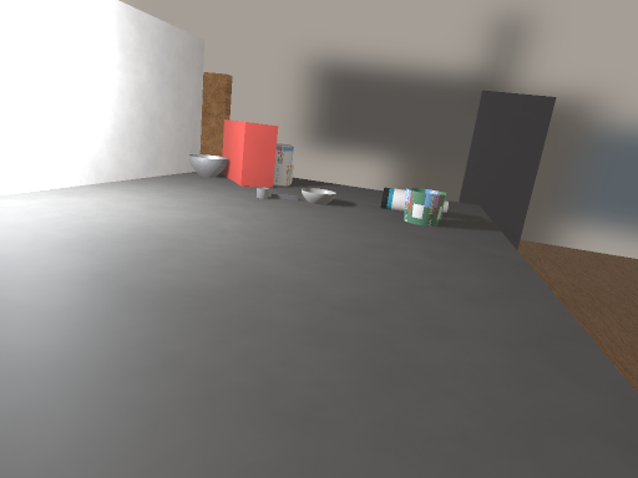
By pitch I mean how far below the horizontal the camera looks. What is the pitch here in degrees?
15 deg.
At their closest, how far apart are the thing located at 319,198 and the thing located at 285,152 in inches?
7.0 inches.
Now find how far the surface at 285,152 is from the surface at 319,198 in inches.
10.7 inches.
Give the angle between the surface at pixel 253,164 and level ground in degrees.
90 deg.
